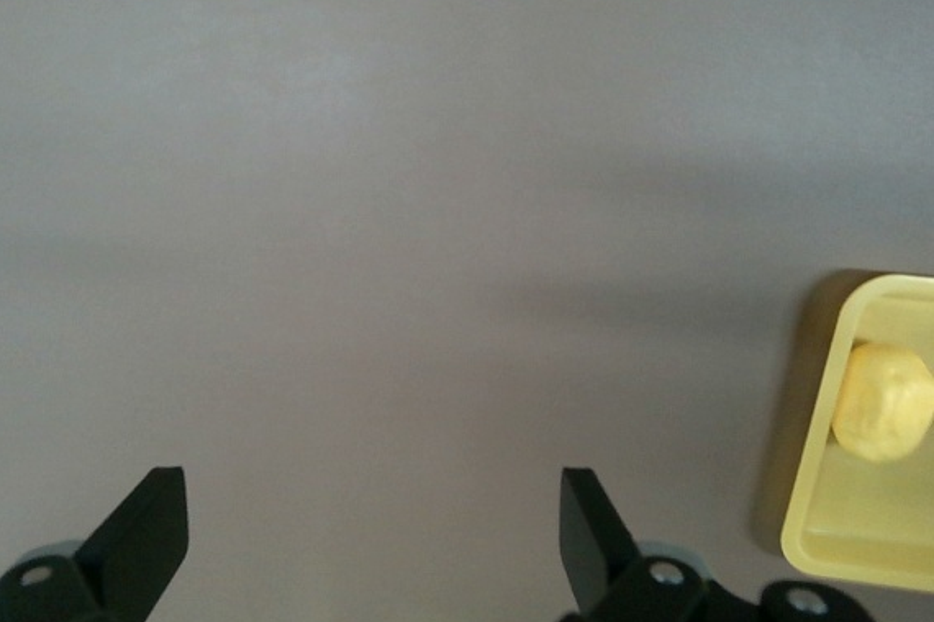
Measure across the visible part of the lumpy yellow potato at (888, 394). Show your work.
Physical span ~ 8.7 cm
Edge pixels: (873, 460), (900, 347)
Span in the image = sqrt((900 - 873)**2 + (460 - 347)**2) = 116 px
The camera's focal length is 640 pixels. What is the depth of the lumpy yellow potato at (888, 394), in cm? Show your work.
Distance from the camera = focal length * physical span / span in the image = 640 * 8.7 / 116 = 48.0 cm
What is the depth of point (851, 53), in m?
0.45
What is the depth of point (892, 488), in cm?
51.2
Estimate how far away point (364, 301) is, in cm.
52.8
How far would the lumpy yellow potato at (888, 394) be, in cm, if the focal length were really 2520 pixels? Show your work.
Distance from the camera = focal length * physical span / span in the image = 2520 * 8.7 / 116 = 189.0 cm
